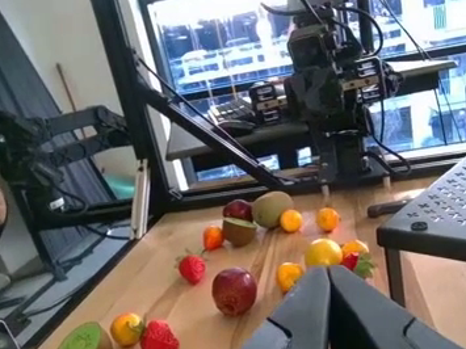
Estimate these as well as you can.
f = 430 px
<question>Which way across the photo must the fruit at (x=235, y=285) be dragged so that it reaches the red strawberry at (x=159, y=343)? Answer right or left.</question>
<answer>left</answer>
<question>Relative to the photo, should the fruit at (x=235, y=285) be pushed down or up so it arrives at the red strawberry at (x=159, y=343)?</question>
<answer>down</answer>
